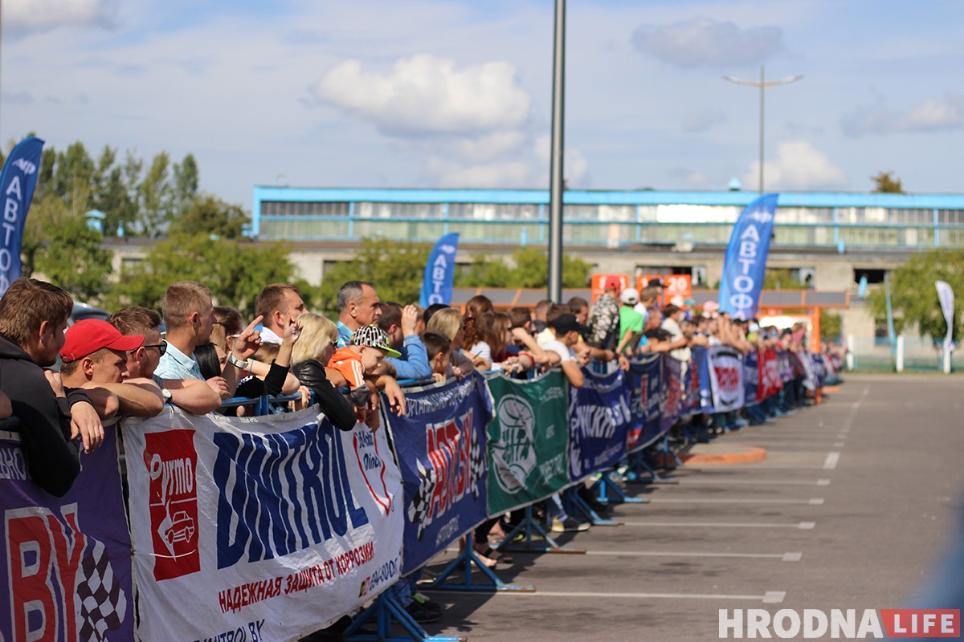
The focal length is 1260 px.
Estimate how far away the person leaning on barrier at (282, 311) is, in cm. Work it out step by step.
Endpoints: (280, 283), (280, 344)
Physical size ≈ 35.7 cm
Size in pixels = 344 − 283 = 61 px
Distance = focal length × physical size / size in pixels = 1260 × 35.7 / 61 = 737.4 cm
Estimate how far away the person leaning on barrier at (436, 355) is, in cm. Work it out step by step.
Endpoints: (427, 330), (442, 380)
Physical size ≈ 38.2 cm
Size in pixels = √((442 − 427)² + (380 − 330)²) = 52 px
Distance = focal length × physical size / size in pixels = 1260 × 38.2 / 52 = 925.6 cm
